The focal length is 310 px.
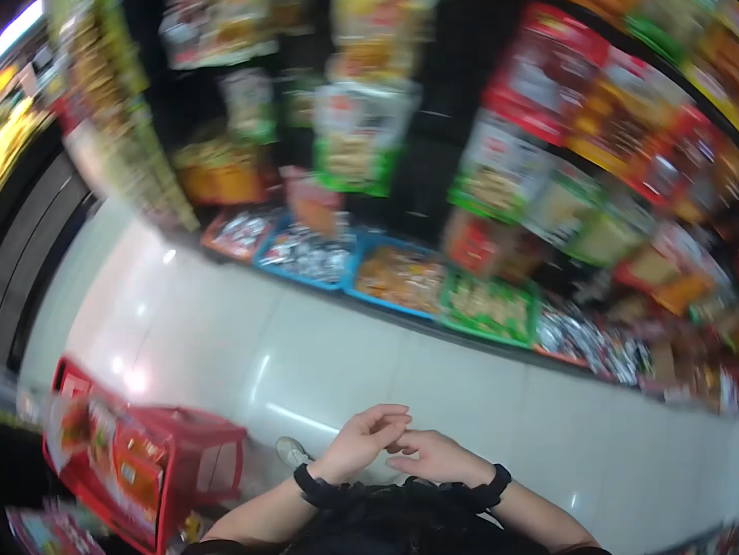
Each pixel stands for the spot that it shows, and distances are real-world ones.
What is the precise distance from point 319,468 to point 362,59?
0.629 m

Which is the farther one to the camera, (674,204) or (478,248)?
(478,248)

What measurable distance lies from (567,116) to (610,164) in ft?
0.484

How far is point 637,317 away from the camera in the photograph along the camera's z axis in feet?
2.924

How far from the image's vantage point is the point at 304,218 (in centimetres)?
97.2

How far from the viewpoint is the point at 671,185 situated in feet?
1.341

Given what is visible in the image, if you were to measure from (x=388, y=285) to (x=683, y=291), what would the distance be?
107.9cm

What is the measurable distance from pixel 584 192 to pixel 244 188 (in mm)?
1073

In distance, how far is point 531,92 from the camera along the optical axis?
42.5 centimetres

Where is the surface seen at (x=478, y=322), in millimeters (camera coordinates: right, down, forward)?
(410, 172, 1134)

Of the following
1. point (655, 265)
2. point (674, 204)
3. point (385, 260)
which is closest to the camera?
point (674, 204)

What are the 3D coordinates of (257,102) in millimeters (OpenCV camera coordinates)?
(-287, -419, 643)

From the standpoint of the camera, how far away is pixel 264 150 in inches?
37.53

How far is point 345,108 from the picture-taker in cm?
59.2

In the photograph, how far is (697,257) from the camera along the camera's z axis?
19.57 inches

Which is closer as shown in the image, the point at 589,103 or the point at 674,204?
the point at 589,103

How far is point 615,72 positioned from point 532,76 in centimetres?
15.5

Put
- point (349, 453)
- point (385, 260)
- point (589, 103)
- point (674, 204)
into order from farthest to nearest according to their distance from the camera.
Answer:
point (385, 260)
point (674, 204)
point (589, 103)
point (349, 453)

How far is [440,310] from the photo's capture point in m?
1.113

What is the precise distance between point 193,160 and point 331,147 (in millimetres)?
519

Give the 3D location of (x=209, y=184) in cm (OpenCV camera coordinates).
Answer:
(-57.0, -32.1, 96.2)

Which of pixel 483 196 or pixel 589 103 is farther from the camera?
pixel 483 196

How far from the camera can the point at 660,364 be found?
958mm
